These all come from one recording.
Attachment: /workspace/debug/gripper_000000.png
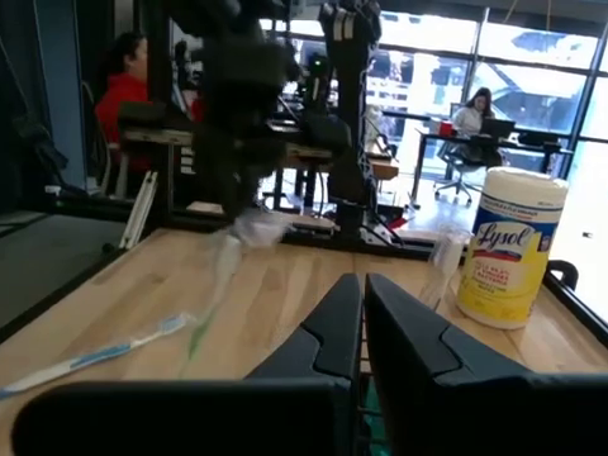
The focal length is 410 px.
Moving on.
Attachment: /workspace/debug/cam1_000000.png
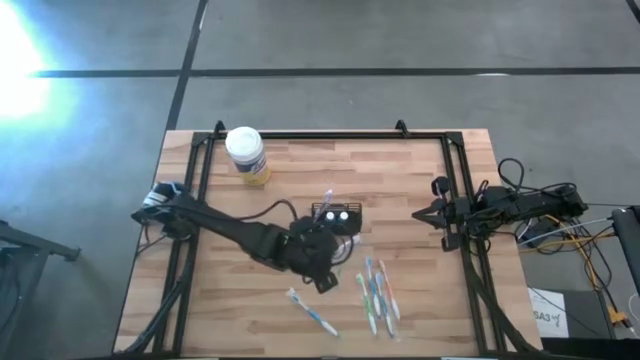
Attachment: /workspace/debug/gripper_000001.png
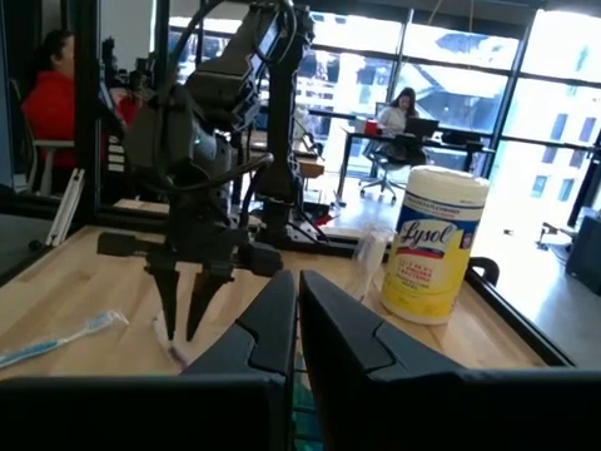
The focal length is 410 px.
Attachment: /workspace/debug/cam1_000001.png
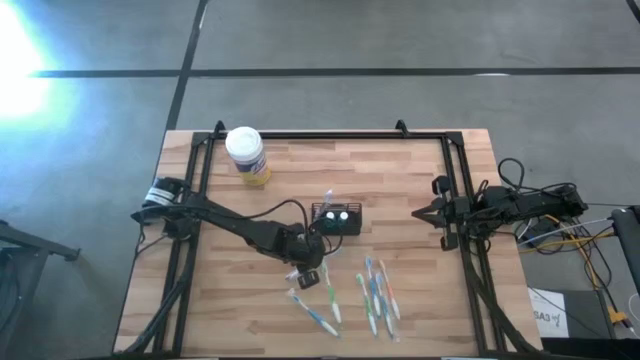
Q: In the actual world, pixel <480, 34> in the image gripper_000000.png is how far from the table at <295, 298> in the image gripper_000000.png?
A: ~3.79 m
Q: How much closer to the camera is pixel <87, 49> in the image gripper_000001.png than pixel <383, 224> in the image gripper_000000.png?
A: 0.15 m
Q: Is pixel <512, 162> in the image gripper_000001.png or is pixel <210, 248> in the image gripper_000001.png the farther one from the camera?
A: pixel <512, 162> in the image gripper_000001.png
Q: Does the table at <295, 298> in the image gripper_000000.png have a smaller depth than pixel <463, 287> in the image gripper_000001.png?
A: yes
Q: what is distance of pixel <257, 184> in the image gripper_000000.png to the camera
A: ~0.32 m
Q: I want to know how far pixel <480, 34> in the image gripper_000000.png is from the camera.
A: ~3.51 m
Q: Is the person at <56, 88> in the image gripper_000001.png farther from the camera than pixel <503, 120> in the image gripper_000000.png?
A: no
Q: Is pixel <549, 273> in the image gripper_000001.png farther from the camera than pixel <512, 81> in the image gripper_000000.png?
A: no
